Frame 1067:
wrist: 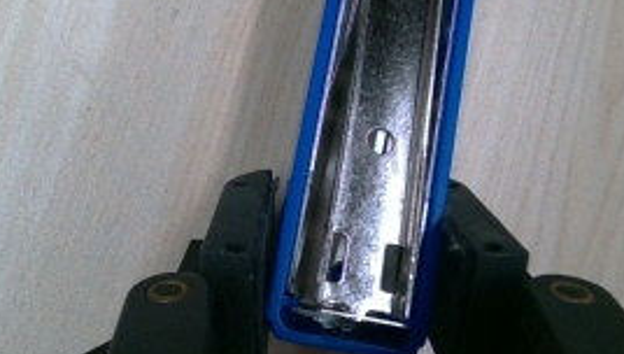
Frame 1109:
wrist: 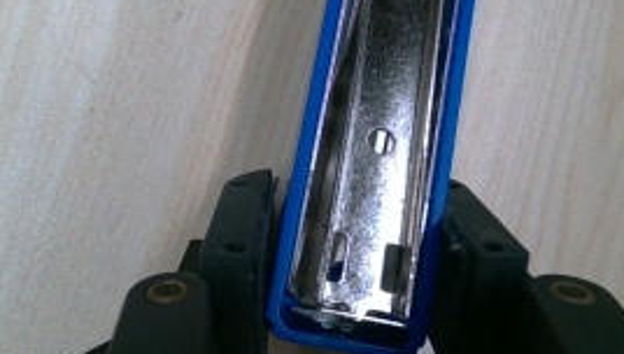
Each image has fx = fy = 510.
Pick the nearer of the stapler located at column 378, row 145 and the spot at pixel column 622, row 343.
The spot at pixel column 622, row 343
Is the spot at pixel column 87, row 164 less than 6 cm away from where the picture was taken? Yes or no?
No
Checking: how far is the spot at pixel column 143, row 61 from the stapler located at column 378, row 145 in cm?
5.9 cm
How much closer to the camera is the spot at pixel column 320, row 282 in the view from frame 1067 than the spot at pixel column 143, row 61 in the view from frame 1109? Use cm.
3.3 cm
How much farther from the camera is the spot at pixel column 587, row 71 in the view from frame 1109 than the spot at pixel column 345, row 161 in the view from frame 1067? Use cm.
4.7 cm
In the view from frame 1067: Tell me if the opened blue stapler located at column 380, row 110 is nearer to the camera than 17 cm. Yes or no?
Yes
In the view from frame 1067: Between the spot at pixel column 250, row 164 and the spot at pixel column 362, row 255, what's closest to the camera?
The spot at pixel column 362, row 255
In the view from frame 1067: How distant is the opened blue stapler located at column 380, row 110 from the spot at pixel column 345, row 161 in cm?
1.1 cm
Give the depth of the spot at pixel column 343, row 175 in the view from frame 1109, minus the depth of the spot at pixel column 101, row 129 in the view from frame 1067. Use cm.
-2.4 cm
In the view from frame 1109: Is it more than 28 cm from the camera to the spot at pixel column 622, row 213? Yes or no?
No
